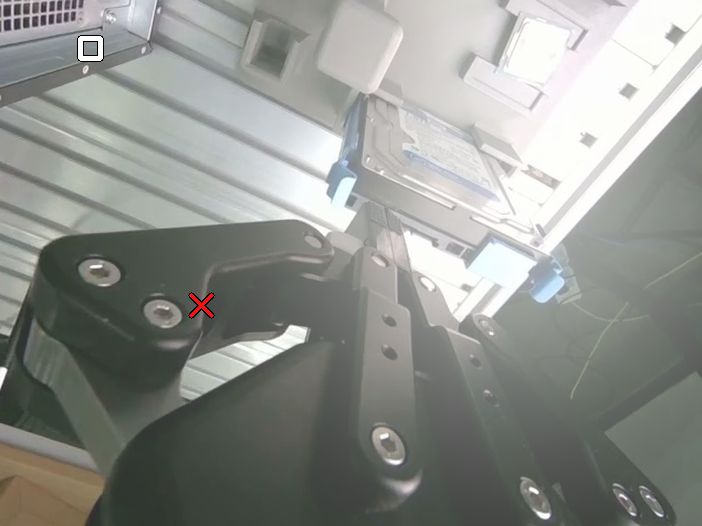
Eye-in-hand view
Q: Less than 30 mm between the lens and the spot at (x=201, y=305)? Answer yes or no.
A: no
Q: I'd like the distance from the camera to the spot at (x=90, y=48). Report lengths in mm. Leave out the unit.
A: 243
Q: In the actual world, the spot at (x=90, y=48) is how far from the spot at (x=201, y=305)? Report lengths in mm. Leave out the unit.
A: 243
